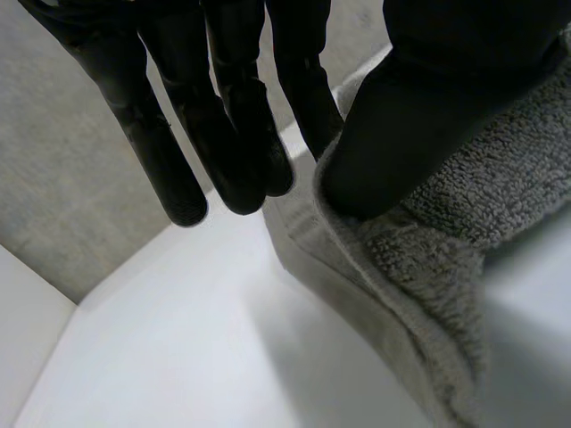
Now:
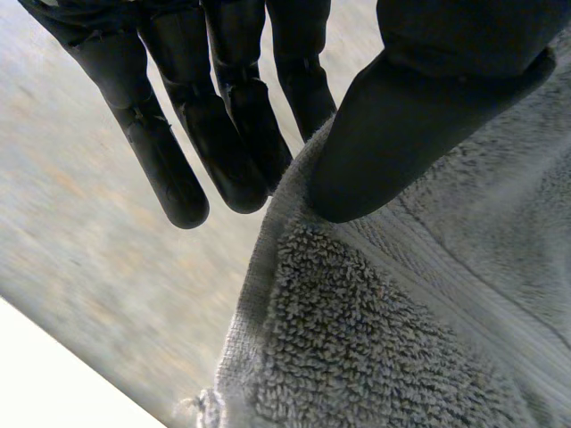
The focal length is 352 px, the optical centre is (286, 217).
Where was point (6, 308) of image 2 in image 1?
out of view
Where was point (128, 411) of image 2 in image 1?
out of view
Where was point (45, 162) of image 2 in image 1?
out of view
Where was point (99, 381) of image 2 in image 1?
out of view
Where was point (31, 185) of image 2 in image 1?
out of view
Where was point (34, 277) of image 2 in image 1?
out of view
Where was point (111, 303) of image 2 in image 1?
out of view
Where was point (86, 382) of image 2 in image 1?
out of view
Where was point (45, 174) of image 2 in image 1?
out of view
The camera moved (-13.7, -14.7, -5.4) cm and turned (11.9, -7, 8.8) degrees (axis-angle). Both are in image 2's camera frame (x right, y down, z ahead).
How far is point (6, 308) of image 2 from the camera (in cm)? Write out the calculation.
Same point in image 1: out of view, so can't triangulate
Depth by eye ≈ 60.3 cm
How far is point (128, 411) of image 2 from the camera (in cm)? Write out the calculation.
Same point in image 1: out of view, so can't triangulate
Depth by eye ≈ 61.3 cm
